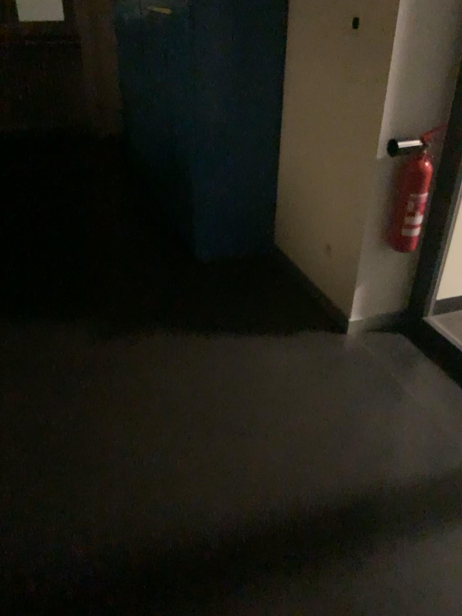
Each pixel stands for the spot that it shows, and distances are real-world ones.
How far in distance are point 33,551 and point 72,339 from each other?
1.09m

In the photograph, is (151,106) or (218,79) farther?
(151,106)

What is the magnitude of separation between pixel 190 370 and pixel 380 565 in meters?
1.08

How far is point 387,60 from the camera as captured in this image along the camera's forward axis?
1.92 m

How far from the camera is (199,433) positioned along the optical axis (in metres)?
1.93

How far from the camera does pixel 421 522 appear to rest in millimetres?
1616

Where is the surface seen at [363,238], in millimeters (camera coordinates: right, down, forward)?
(596, -282, 2311)

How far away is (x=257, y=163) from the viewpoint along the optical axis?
9.69 feet

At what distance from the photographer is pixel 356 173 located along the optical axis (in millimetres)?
2229

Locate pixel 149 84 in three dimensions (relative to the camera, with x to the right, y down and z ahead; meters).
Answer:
(-0.52, -1.40, 3.34)

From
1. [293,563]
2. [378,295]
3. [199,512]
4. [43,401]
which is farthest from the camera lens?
[378,295]

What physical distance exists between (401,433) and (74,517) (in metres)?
1.19

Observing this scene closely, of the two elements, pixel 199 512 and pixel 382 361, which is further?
pixel 382 361

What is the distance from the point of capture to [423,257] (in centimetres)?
237

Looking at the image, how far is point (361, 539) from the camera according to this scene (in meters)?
1.57

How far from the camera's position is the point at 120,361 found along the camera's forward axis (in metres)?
2.31

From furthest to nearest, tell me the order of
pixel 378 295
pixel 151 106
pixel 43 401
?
pixel 151 106 → pixel 378 295 → pixel 43 401

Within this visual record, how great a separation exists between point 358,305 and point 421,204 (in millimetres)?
545

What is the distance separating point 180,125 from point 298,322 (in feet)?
4.38

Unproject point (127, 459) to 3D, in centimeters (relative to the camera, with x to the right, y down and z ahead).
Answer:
(-36, 56, 182)

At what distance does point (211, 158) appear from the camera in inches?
111

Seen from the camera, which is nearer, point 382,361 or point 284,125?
point 382,361

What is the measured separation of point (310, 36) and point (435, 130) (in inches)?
29.2
